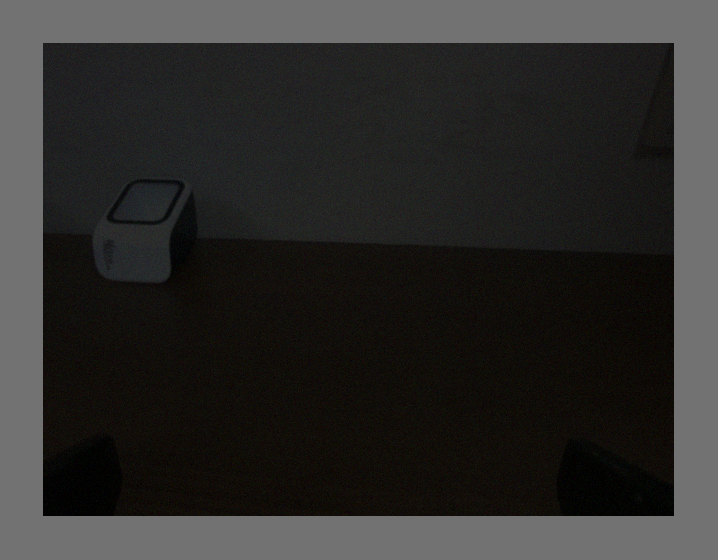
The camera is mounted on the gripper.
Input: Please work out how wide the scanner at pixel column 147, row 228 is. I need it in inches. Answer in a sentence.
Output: The span of the scanner at pixel column 147, row 228 from edge to edge is 4.6 in.
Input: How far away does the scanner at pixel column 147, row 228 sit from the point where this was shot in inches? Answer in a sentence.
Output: In camera coordinates, the scanner at pixel column 147, row 228 has a depth of 19.8 in.
